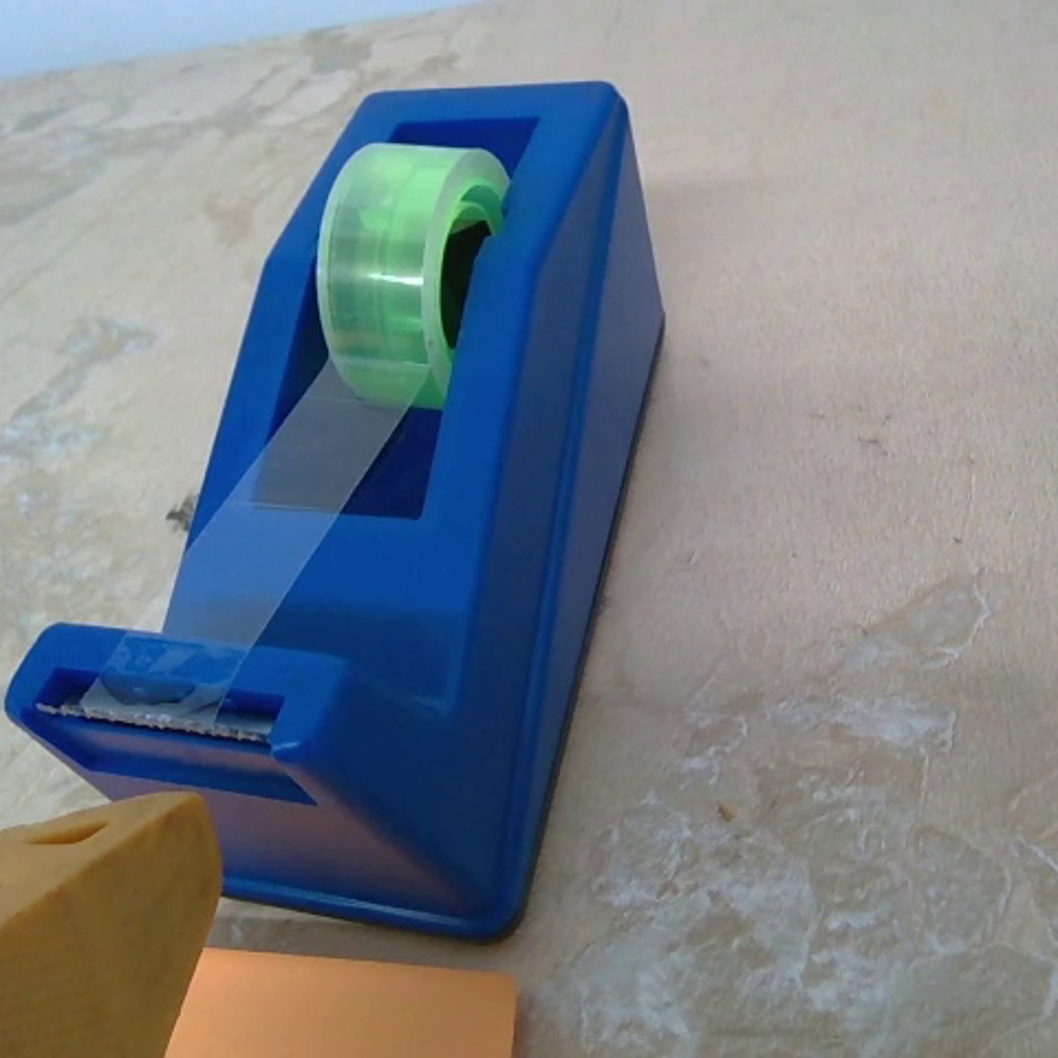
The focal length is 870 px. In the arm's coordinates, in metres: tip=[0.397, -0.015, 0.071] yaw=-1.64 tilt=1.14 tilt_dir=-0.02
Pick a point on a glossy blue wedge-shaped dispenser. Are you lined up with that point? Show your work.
Glossy blue wedge-shaped dispenser: pixel (415, 508)
Going straight down, the gripper lands at: (686, 956)
Offset right in the image ≈ -0.036 m
Offset up in the image ≈ 0.052 m
Image right, in the arm's axes = (cos(yaw), sin(yaw)) = (cos(-1.64), sin(-1.64)) = (-0.069, -0.998)
Image up, in the arm's axes = (-sin(yaw), cos(yaw)) = (0.998, -0.069)
Move = offset right × image right + offset up × image up = -0.036 × (-0.069, -0.998) + 0.052 × (0.998, -0.069) = (0.054, 0.032) m
Goal = tip + move = (0.397, -0.015) + (0.054, 0.032) = (0.451, 0.017) m
Length of the move = √(0.054² + 0.032²) = 0.063 m
Lined up (within 0.02 m)? 0.063 ≥ 0.02, so no
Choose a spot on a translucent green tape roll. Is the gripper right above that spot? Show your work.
Translucent green tape roll: pixel (408, 232)
Going straight down, the gripper lands at: (686, 956)
Offset right in the image ≈ -0.035 m
Offset up in the image ≈ 0.086 m
Image right, in the arm's axes = (cos(yaw), sin(yaw)) = (cos(-1.64), sin(-1.64)) = (-0.069, -0.998)
Image up, in the arm's axes = (-sin(yaw), cos(yaw)) = (0.998, -0.069)
Move = offset right × image right + offset up × image up = -0.035 × (-0.069, -0.998) + 0.086 × (0.998, -0.069) = (0.088, 0.029) m
Goal = tip + move = (0.397, -0.015) + (0.088, 0.029) = (0.485, 0.014) m
Length of the move = √(0.088² + 0.029²) = 0.093 m
Lined up (within 0.02 m)? 0.093 ≥ 0.02, so no
